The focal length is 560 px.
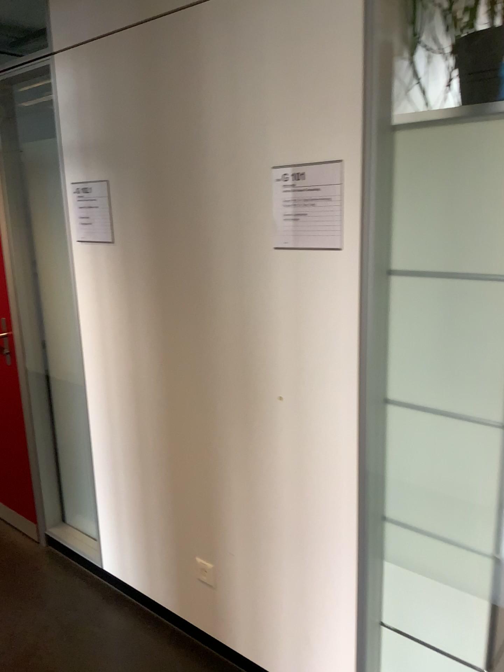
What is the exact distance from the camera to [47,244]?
243cm

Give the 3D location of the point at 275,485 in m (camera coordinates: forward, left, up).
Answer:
(1.69, -0.07, -0.47)

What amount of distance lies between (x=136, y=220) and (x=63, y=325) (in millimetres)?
837

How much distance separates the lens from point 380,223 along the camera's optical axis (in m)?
1.34

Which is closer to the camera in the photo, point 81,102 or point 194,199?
point 194,199

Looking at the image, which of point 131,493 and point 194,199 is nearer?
point 194,199

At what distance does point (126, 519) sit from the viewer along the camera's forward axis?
228 centimetres

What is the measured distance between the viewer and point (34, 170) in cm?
238

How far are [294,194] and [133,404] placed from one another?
1.05 metres

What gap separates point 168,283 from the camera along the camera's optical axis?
184 cm

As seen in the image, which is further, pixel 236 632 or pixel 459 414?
pixel 236 632

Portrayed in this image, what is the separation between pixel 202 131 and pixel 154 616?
72.3 inches

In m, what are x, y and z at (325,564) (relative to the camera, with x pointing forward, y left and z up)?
(1.61, -0.21, -0.68)

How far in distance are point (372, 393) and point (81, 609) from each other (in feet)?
5.45

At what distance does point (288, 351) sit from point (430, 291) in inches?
16.4

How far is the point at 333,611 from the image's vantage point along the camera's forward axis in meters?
1.62

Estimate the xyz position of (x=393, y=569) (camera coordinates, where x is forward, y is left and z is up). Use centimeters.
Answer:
(160, -41, -69)

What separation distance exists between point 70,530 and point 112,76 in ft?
6.74

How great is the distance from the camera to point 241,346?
5.51ft

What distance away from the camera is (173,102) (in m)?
1.68

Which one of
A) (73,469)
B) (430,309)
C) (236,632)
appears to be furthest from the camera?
(73,469)

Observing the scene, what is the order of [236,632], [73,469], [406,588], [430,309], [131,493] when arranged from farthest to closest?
[73,469] → [131,493] → [236,632] → [406,588] → [430,309]

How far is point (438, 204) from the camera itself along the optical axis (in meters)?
1.32
